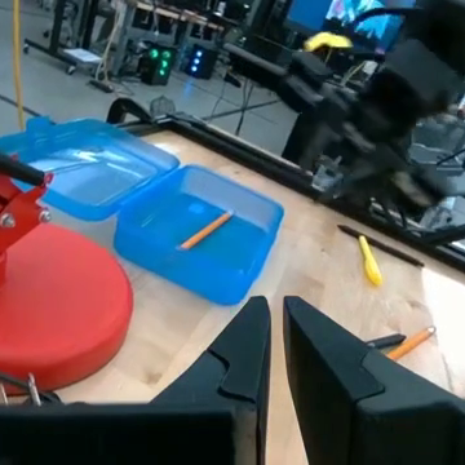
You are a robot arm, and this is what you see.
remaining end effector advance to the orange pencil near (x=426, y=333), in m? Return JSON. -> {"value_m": 0.302}
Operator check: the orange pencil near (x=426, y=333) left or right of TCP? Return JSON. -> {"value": "right"}
